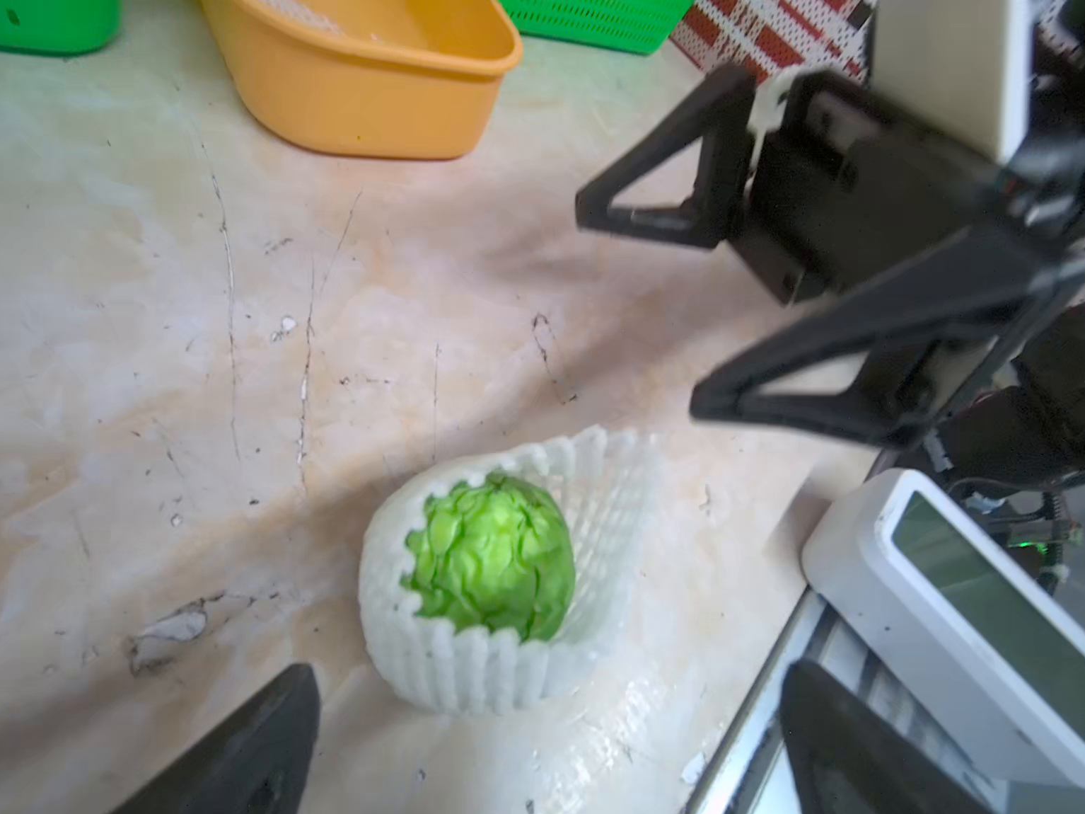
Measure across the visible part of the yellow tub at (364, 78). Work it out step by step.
Actual size ≈ 13.7 cm
Edge pixels: (233, 79), (501, 79)
Apparent size = 501 − 233 = 268 px
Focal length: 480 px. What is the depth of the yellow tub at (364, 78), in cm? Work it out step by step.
Depth = focal length × actual size / apparent size = 480 × 13.7 / 268 = 24.5 cm
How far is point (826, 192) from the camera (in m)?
0.174
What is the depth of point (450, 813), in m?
0.152
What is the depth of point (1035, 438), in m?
0.295
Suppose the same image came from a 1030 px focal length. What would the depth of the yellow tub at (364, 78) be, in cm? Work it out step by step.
Depth = focal length × actual size / apparent size = 1030 × 13.7 / 268 = 52.7 cm
